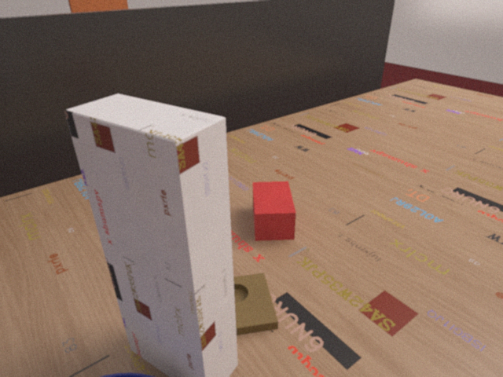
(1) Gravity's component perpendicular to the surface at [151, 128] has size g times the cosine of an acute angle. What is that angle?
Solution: 0°
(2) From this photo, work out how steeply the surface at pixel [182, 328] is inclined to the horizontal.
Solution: 90°
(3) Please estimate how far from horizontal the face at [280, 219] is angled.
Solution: 90°
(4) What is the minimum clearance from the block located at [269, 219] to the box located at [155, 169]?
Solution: 14.7 cm
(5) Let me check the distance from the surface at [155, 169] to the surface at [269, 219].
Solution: 26.1 cm
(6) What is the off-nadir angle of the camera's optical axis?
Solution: 59°
